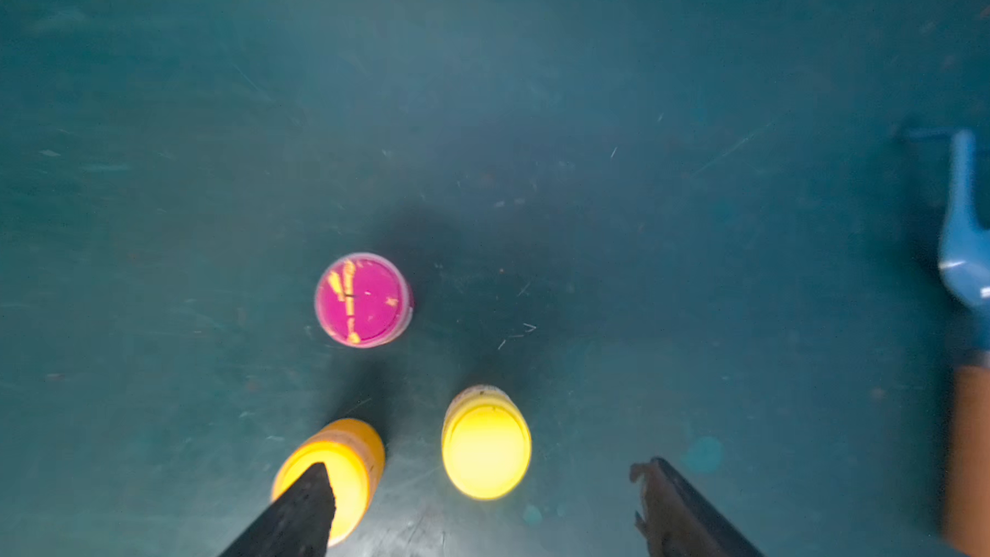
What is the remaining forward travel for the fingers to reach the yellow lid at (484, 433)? 0.037 m
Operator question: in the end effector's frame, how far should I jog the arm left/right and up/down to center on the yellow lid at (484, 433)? right: 0.001 m / down: 0.023 m
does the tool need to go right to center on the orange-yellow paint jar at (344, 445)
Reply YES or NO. NO
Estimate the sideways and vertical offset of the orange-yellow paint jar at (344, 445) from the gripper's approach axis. left: 0.050 m / down: 0.024 m
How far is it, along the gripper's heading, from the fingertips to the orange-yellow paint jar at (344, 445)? 0.033 m
